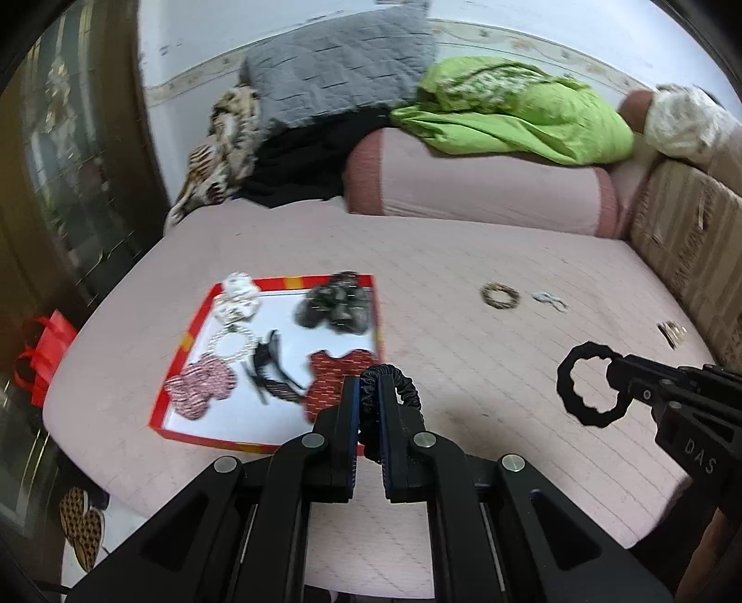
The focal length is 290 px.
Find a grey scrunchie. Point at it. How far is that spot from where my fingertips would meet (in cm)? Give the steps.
Where the fingertips would meet: at (368, 384), depth ≈ 13.1 cm
Grey scrunchie: at (334, 311), depth ≈ 35.3 cm
Ahead = object depth − fingertip depth = 35.3 − 13.1 = 22.2 cm
Right of the fingertips ≈ -4.3 cm
Down from the fingertips ≈ -3.4 cm
Straight-line distance = √(ahead² + right² + down²) = √(22.2² + (-4.3)² + (-3.4)²) = 22.9 cm
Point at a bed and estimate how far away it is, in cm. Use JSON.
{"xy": [463, 259], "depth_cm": 51.2}
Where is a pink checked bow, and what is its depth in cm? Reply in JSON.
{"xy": [200, 387], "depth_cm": 27.1}
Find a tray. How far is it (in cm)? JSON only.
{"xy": [178, 366], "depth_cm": 30.8}
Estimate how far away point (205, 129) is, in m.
0.83
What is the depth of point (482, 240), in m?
0.57
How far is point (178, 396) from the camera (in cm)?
26.7
